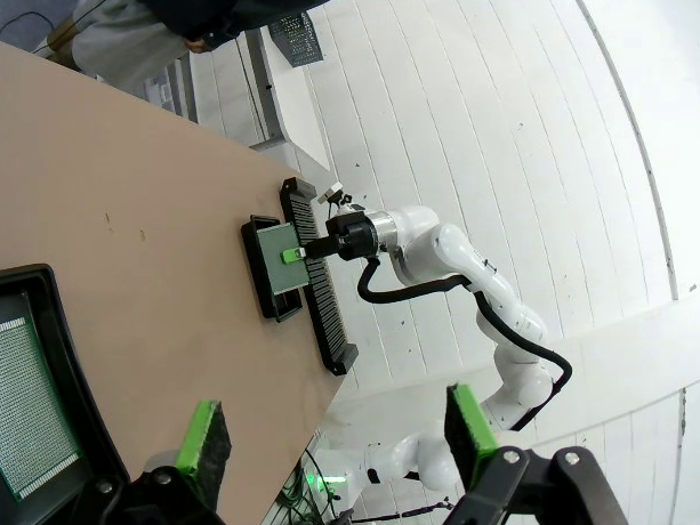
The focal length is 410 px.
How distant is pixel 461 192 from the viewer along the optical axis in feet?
6.751

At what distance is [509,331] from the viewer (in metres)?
0.761

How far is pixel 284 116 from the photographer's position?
121.6 centimetres

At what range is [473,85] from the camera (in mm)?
2013

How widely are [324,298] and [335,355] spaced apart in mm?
145

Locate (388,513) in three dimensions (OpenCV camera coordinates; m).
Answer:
(0.230, 1.473, 2.119)

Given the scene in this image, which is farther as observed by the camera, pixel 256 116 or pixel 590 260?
pixel 256 116

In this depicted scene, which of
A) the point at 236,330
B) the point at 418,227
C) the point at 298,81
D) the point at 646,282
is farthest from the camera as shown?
the point at 646,282

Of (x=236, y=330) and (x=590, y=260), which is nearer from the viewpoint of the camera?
(x=236, y=330)

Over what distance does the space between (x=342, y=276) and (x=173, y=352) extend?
5.670 ft

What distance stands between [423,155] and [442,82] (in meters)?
0.428

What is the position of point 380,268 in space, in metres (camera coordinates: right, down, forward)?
(0.157, 0.032, 2.100)

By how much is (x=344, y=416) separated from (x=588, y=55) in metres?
2.472

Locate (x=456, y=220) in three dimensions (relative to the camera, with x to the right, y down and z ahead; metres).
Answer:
(0.544, -0.215, 2.069)

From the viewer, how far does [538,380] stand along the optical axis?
0.790 m

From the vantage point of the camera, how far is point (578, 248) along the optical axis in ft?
6.400

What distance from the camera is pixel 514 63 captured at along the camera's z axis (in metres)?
1.961

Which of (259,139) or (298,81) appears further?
(259,139)

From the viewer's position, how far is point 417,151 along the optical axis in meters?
2.090

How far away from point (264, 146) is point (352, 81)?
1032 mm

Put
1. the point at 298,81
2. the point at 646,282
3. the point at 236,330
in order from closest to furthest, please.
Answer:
the point at 236,330 < the point at 298,81 < the point at 646,282

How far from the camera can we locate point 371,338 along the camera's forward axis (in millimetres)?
2131

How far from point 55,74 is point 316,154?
49.06 inches
